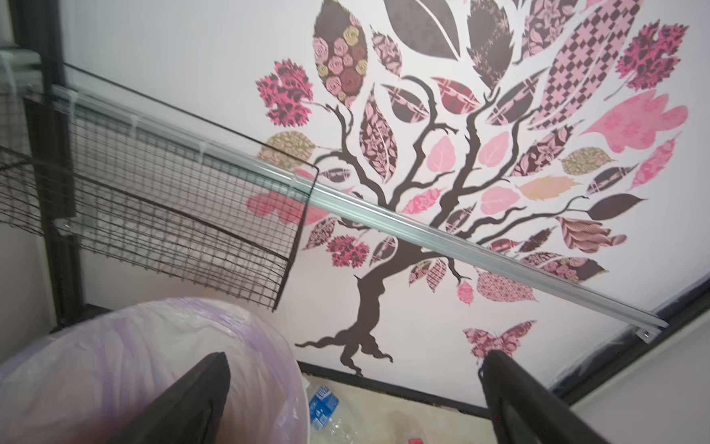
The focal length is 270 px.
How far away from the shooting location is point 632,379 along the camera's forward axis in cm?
65.4

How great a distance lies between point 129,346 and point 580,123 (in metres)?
0.678

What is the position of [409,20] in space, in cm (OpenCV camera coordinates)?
(7.1, -24.4, 34.3)

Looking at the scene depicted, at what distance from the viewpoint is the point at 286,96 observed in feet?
1.269

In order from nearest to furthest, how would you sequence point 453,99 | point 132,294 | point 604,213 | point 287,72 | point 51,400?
point 51,400
point 287,72
point 453,99
point 604,213
point 132,294

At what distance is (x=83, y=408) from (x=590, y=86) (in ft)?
2.473

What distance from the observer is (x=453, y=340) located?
2.276ft

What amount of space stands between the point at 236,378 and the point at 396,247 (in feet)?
1.107

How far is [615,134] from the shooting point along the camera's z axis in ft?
1.389

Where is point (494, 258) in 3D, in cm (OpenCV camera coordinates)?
(25.9, 6.2, 50.1)

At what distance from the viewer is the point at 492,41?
0.357 m

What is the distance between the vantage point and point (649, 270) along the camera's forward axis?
0.572m

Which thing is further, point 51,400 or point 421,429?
point 421,429

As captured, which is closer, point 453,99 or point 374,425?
point 453,99

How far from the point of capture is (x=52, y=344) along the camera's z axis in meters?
0.245

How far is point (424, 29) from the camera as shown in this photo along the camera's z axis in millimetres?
349

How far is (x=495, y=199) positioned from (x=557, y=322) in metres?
0.407

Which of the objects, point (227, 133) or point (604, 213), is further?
point (604, 213)

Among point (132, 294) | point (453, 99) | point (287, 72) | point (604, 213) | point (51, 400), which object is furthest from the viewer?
point (132, 294)

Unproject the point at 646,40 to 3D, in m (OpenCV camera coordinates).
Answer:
(0.395, -0.230, 0.359)

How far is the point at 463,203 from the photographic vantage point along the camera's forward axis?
48.6cm

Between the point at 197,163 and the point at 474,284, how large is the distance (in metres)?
0.578

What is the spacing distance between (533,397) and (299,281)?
536 millimetres
